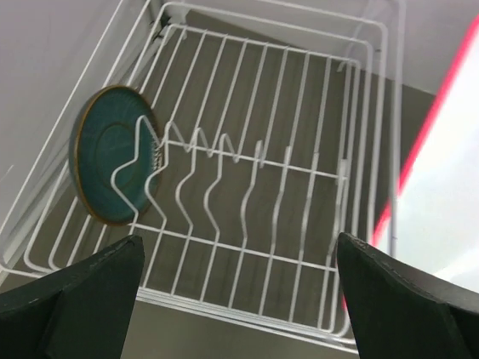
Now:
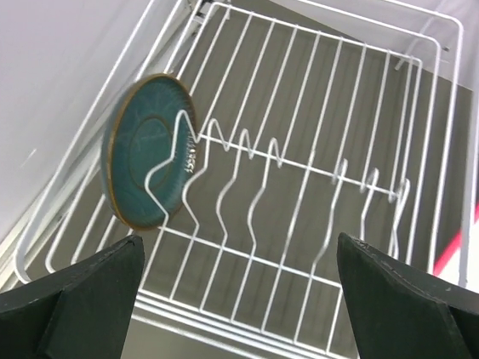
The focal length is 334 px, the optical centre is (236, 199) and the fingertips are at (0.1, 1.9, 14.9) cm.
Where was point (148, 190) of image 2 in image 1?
[115, 188]
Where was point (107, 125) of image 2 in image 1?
[72, 133]
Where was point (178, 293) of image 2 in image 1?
[150, 281]
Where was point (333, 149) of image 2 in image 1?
[284, 143]
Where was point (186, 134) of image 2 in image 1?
[149, 139]
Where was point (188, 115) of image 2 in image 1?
[149, 120]
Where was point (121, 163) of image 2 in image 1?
[88, 165]
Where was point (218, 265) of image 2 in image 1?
[185, 254]
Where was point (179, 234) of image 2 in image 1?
[149, 228]
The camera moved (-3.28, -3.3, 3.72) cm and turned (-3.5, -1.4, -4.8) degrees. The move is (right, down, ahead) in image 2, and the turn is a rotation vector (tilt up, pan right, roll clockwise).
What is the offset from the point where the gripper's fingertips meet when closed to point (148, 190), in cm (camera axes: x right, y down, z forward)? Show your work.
Match in image 1: (115, 188)
Lens distortion: small
Without the rotation = (115, 188) rotated by (3.5, 1.4, 4.8) degrees = (126, 158)
Parallax in y = 158 - 190 = -32 px
Pixels from centre = 158 - 199 = -41 px
Depth = (focal length * move down - pixels from centre * move ahead) / parallax = (334 * (-3.3) - (-41) * 3.72) / (-32) = (-1102.2 - (-152.52)) / (-32) = -949.68 / (-32) = 29.7 cm
Right of the camera = (x - centre x) * depth / focal length = (148 - 236) * 29.7 / 334 = -7.8 cm
Down from the camera = (y - centre y) * depth / focal length = (190 - 199) * 29.7 / 334 = -0.8 cm
From the fingertips = (right, down, depth) - fingertips = (-7.8, -0.8, 29.7) - (0.1, 1.9, 14.9) = (-7.9, -2.7, 14.8) cm
If I closed now, would that point be between the fingertips? no
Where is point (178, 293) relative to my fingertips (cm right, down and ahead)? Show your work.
Match in image 1: (150, 281)
Lens distortion: small
Without the rotation = (150, 281) rotated by (3.5, 1.4, 4.8) degrees = (154, 252)
Parallax in y = 252 - 293 = -41 px
Pixels from centre = 252 - 199 = 53 px
Depth = (focal length * move down - pixels from centre * move ahead) / parallax = (334 * (-3.3) - 53 * 3.72) / (-41) = (-1102.2 - 197.16) / (-41) = -1299.36 / (-41) = 31.7 cm
Right of the camera = (x - centre x) * depth / focal length = (178 - 236) * 31.7 / 334 = -5.5 cm
Down from the camera = (y - centre y) * depth / focal length = (293 - 199) * 31.7 / 334 = 8.9 cm
From the fingertips = (right, down, depth) - fingertips = (-5.5, 8.9, 31.7) - (0.1, 1.9, 14.9) = (-5.6, 7.0, 16.8) cm
If I closed now, would that point be between the fingertips? no
